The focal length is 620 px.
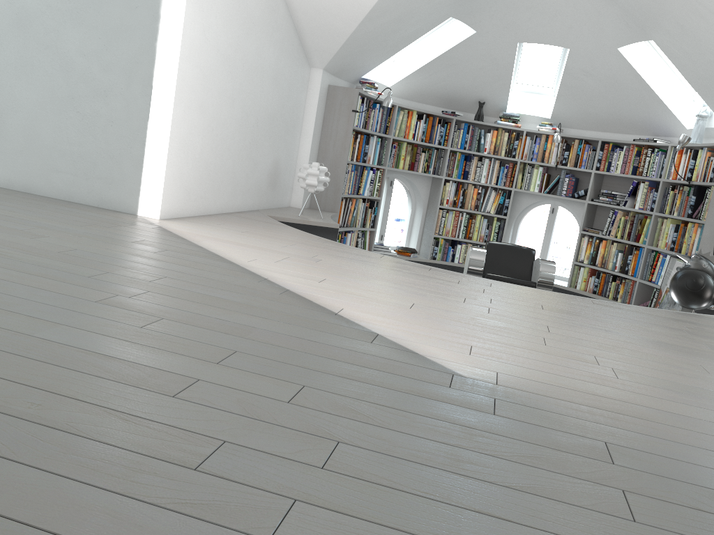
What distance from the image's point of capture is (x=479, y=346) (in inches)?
91.4

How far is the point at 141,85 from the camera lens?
407 cm

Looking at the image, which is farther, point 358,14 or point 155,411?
point 358,14

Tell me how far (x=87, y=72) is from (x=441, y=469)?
3850 mm

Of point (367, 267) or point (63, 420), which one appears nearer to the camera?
point (63, 420)

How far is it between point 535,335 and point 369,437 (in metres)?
1.46

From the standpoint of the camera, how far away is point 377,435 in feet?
4.64

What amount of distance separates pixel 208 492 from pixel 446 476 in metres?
0.49

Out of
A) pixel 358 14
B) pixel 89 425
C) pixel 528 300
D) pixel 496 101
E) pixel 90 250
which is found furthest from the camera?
pixel 496 101

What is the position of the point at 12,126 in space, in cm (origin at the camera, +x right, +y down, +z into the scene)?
(-242, -86, 434)

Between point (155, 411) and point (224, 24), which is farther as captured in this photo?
point (224, 24)

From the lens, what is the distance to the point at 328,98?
673 centimetres

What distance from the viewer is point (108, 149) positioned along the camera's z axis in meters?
4.18

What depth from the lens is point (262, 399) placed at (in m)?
1.51

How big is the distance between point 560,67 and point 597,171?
53.4 inches

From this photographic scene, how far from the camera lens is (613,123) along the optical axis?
7629mm

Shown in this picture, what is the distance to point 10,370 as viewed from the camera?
56.4 inches

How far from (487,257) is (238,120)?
2.90 meters

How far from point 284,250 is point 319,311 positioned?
1.36 metres

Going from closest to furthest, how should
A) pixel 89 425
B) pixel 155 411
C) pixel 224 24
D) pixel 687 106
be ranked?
1. pixel 89 425
2. pixel 155 411
3. pixel 224 24
4. pixel 687 106

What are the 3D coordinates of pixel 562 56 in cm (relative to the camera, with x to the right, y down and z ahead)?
(248, -232, 745)

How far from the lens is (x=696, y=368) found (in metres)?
2.54

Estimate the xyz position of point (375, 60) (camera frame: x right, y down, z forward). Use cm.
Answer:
(20, -209, 683)
